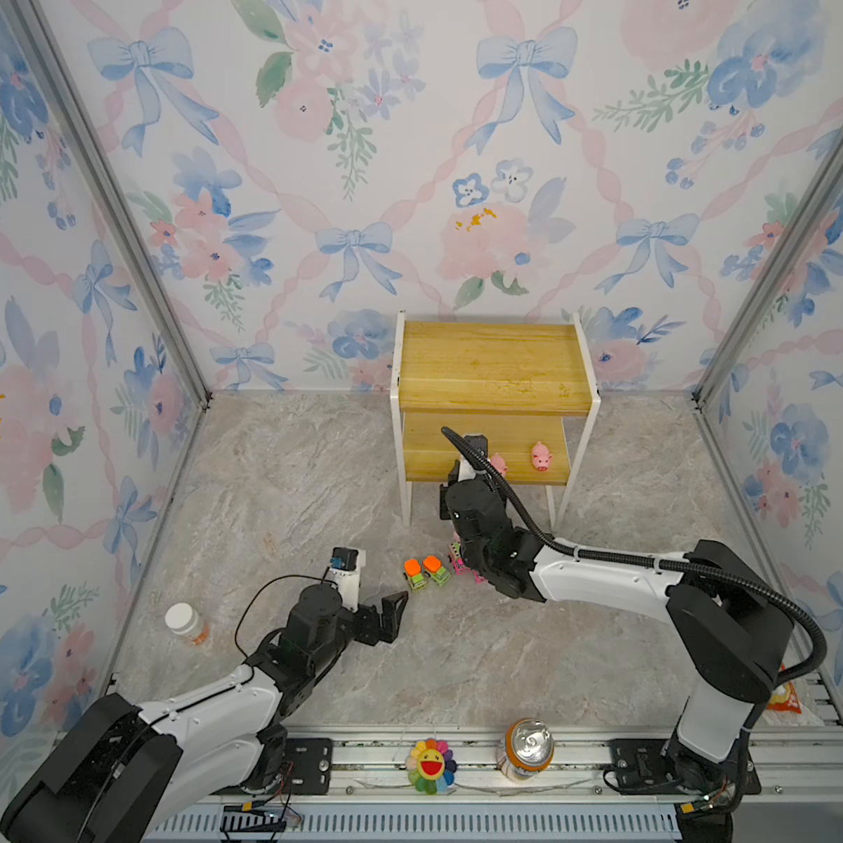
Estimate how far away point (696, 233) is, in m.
0.957
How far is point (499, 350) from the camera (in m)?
0.832
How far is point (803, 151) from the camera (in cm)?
84.3
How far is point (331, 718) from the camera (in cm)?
79.9
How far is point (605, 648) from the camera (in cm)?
86.7
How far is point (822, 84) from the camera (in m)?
0.772
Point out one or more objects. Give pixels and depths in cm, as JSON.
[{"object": "pink toy pig", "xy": [541, 454], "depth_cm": 88.2}, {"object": "aluminium mounting rail", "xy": [389, 784], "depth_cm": 74.7}, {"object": "rainbow smiling flower plush", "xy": [432, 765], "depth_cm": 75.1}, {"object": "orange metal can", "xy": [527, 746], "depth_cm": 67.7}, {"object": "white capped pill bottle", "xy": [183, 618], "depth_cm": 81.9}]
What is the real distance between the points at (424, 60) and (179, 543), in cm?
90.5
